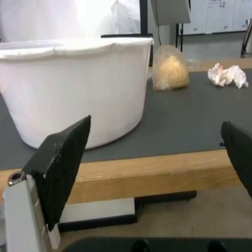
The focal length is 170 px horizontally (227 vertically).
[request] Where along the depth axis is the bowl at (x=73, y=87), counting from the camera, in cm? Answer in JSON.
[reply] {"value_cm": 18}
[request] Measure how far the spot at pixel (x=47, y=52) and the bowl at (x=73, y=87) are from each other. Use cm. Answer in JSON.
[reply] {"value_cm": 3}
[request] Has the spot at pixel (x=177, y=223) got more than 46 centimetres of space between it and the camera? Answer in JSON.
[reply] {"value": true}
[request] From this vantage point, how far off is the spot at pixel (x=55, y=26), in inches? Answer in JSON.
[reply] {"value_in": 30}
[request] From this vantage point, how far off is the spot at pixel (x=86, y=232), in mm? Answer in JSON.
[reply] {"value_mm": 1105}
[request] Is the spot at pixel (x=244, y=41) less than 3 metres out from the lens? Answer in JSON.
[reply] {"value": true}
